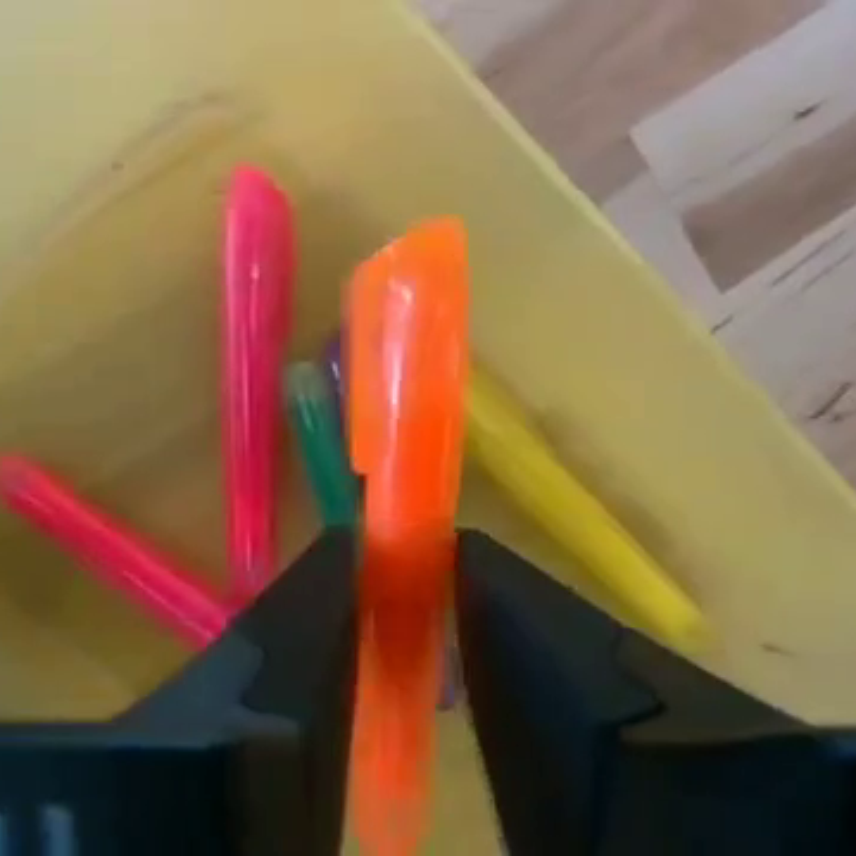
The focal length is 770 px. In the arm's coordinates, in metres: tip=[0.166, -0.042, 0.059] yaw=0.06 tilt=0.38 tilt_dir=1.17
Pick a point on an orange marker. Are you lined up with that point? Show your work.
Orange marker: pixel (384, 379)
Going straight down, the gripper lands at: (416, 570)
Gap right in the picture ≈ -0.007 m
Gap up in the picture ≈ 0.025 m
Picture right, in the arm's axes = (cos(yaw), sin(yaw)) = (cos(0.06), sin(0.06)) = (0.998, 0.060)
Picture up, in the arm's axes = (-sin(yaw), cos(yaw)) = (-0.060, 0.998)
Move = gap right × picture right + gap up × picture up = -0.007 × (0.998, 0.060) + 0.025 × (-0.060, 0.998) = (-0.008, 0.025) m
Target = tip + move = (0.166, -0.042) + (-0.008, 0.025) = (0.158, -0.017) m
Length of the move = √((-0.008)² + 0.025²) = 0.026 m
Lined up (within 0.02 m)? 0.026 ≥ 0.02, so no
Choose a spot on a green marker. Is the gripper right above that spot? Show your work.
Green marker: pixel (310, 403)
Going straight down, the gripper lands at: (416, 570)
Gap right in the picture ≈ -0.007 m
Gap up in the picture ≈ 0.025 m
Picture right, in the arm's axes = (cos(yaw), sin(yaw)) = (cos(0.06), sin(0.06)) = (0.998, 0.060)
Picture up, in the arm's axes = (-sin(yaw), cos(yaw)) = (-0.060, 0.998)
Move = gap right × picture right + gap up × picture up = -0.007 × (0.998, 0.060) + 0.025 × (-0.060, 0.998) = (-0.008, 0.025) m
Target = tip + move = (0.166, -0.042) + (-0.008, 0.025) = (0.158, -0.017) m
Length of the move = √((-0.008)² + 0.025²) = 0.026 m
Lined up (within 0.02 m)? 0.026 ≥ 0.02, so no
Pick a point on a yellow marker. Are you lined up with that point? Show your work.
Yellow marker: pixel (507, 443)
Going straight down, the gripper lands at: (416, 570)
Gap right in the picture ≈ 0.037 m
Gap up in the picture ≈ 0.017 m
Picture right, in the arm's axes = (cos(yaw), sin(yaw)) = (cos(0.06), sin(0.06)) = (0.998, 0.060)
Picture up, in the arm's axes = (-sin(yaw), cos(yaw)) = (-0.060, 0.998)
Move = gap right × picture right + gap up × picture up = 0.037 × (0.998, 0.060) + 0.017 × (-0.060, 0.998) = (0.036, 0.019) m
Target = tip + move = (0.166, -0.042) + (0.036, 0.019) = (0.202, -0.023) m
Length of the move = √(0.036² + 0.019²) = 0.041 m
Lined up (within 0.02 m)? 0.041 ≥ 0.02, so no
